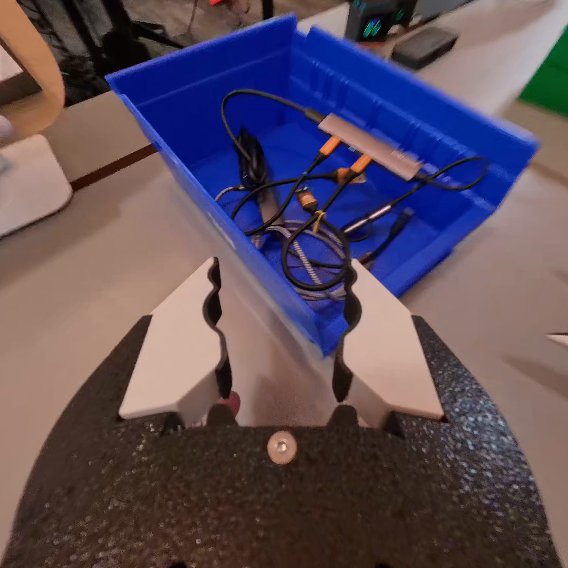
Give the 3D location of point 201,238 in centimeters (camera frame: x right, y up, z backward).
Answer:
(-9.1, 4.9, -26.1)

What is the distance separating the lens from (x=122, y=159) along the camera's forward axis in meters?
0.31

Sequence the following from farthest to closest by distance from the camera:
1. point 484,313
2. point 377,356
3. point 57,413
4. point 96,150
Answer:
point 96,150
point 484,313
point 57,413
point 377,356

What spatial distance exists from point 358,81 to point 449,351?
0.924ft

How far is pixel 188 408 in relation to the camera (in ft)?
0.21

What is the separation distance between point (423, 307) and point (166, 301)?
0.728 ft

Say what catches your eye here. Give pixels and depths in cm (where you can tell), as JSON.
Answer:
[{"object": "slim grey hub", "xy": [369, 144], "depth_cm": 22.2}, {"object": "blue bin", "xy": [190, 101], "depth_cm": 25.5}, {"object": "bundled dark cable", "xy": [250, 156]}]

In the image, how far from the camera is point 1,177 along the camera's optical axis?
0.29m

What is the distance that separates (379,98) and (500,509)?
11.77 inches

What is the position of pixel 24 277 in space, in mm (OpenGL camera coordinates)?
(-263, 7, -242)

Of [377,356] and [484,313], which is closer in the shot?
[377,356]

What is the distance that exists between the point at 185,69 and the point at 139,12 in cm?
317.9

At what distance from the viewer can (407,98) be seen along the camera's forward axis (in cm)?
21.7

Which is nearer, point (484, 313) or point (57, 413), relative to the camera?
point (57, 413)

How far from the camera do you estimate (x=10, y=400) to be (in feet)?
0.64

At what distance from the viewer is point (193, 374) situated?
6.9cm

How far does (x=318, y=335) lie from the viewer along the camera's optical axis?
15.0 centimetres

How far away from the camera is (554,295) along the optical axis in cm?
22.9
